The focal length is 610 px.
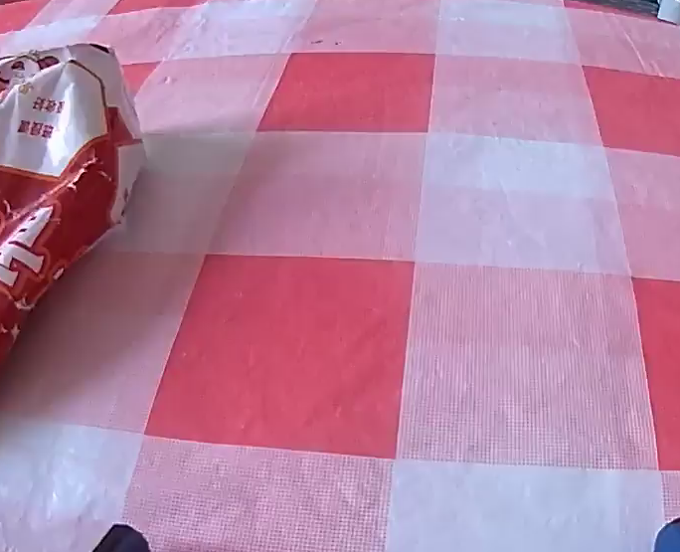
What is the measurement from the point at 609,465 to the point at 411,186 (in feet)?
0.312

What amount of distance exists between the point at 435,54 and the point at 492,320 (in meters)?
0.128

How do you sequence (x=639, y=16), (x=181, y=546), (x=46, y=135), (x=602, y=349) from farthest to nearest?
(x=639, y=16) > (x=46, y=135) > (x=602, y=349) > (x=181, y=546)

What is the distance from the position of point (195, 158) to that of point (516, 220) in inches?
4.00

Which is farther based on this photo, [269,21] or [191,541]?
[269,21]

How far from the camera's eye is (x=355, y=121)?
0.649 ft

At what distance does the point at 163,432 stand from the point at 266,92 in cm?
13.3

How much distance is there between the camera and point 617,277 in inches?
5.73

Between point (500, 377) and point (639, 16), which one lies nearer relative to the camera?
point (500, 377)

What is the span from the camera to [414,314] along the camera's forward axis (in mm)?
143

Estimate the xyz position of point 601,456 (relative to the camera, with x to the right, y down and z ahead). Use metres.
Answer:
(0.054, 0.036, 0.114)

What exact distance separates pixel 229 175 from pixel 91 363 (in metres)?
0.072

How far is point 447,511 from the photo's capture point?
11.1cm

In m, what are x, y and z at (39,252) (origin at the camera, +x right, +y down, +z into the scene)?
(-0.075, -0.008, 0.140)

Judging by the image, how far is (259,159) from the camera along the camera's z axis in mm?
188

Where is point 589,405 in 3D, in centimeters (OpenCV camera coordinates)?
(5.4, 2.7, 12.3)

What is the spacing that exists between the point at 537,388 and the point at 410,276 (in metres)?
0.043

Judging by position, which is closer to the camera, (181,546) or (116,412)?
(181,546)

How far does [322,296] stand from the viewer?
149mm

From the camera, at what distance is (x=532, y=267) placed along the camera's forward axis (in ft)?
0.492

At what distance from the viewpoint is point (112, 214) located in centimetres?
16.0

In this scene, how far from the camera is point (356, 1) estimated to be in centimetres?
26.1

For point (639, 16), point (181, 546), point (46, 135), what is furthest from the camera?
point (639, 16)
